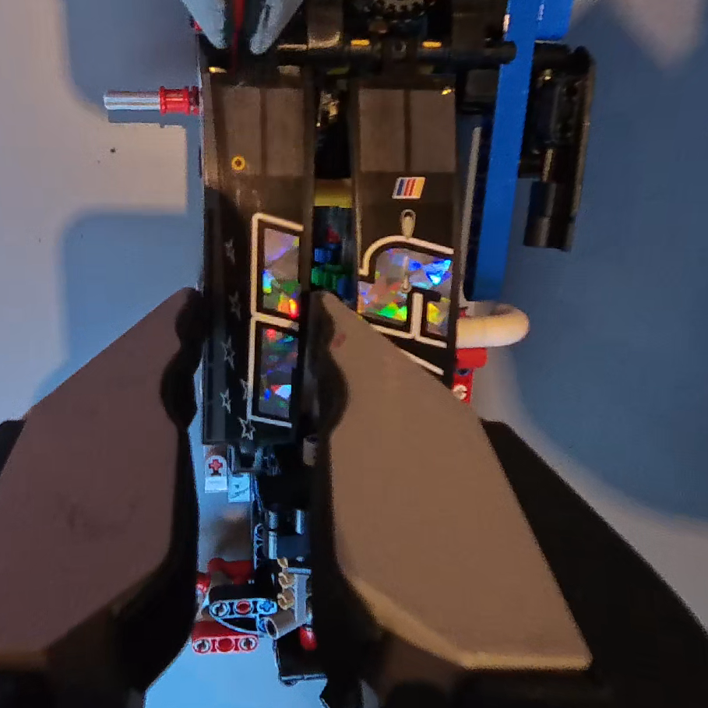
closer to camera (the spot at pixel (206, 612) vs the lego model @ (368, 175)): the lego model @ (368, 175)
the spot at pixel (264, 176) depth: 132 mm
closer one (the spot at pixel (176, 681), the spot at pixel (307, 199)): the spot at pixel (307, 199)
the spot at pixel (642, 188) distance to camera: 231 mm
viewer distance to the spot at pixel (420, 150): 142 mm
